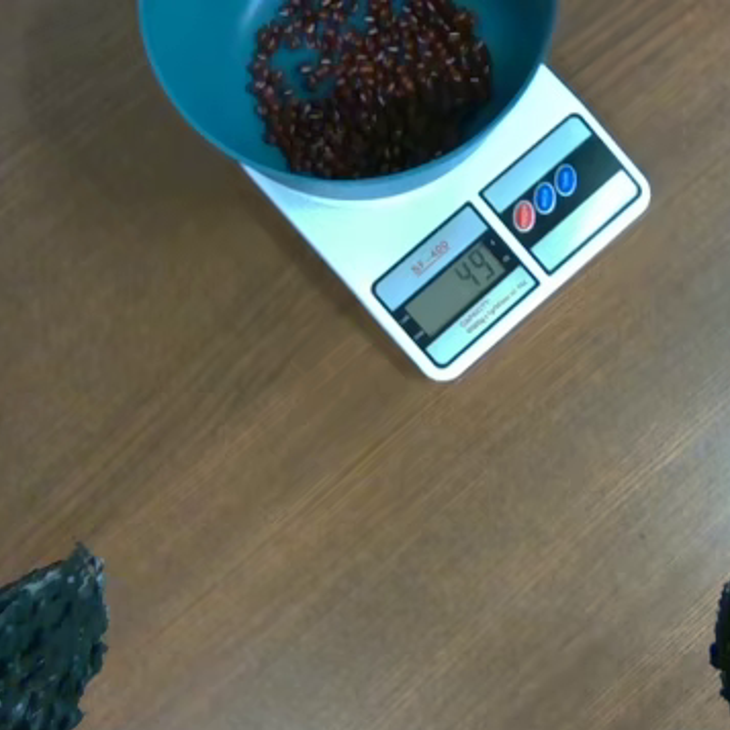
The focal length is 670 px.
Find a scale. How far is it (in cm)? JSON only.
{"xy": [454, 254], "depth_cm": 33.5}
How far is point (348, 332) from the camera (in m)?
0.351
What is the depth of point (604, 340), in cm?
35.0
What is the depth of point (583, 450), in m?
0.343
